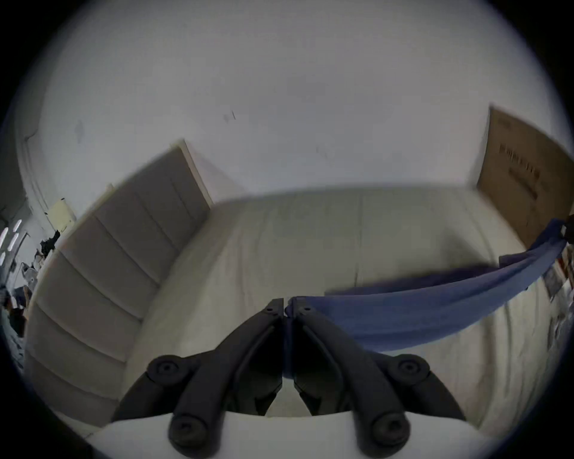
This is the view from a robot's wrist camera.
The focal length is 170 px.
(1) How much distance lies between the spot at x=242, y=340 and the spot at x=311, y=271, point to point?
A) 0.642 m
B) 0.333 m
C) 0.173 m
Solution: B
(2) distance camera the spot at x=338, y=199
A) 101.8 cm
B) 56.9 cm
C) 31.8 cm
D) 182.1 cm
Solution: B
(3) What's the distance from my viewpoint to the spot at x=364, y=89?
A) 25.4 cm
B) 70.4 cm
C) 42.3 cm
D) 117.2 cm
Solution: C
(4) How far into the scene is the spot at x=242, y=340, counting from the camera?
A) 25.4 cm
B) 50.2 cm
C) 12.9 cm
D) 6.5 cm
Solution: D
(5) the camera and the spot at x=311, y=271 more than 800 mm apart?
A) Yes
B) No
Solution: B
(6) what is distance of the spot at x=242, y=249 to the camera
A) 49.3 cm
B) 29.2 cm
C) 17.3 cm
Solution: A
